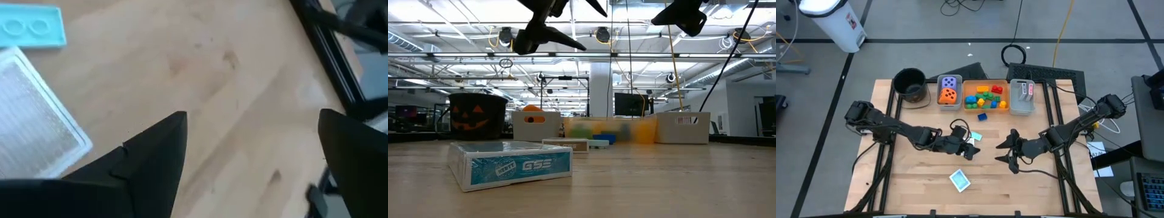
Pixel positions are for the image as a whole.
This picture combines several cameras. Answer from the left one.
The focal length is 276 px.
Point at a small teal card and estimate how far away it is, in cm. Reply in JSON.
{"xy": [8, 27], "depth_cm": 19.7}
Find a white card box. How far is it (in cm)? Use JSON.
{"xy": [11, 114], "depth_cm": 18.0}
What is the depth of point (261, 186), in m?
0.35
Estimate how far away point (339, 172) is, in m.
0.09
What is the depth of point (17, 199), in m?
0.04
